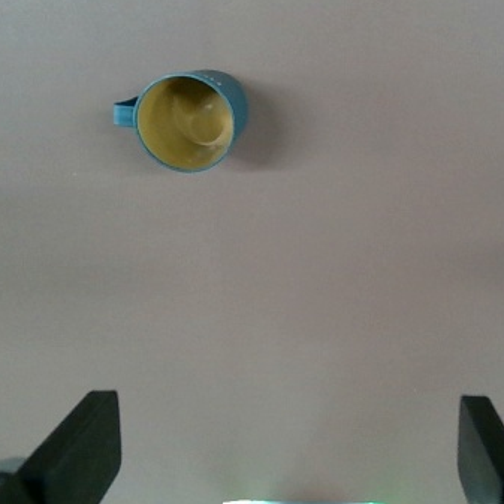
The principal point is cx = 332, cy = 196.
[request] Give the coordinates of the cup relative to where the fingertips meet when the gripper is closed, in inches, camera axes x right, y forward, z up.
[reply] [-5.1, 15.7, 5.3]
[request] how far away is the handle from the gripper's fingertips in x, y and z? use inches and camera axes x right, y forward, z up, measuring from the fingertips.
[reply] [-6.4, 12.6, 5.3]
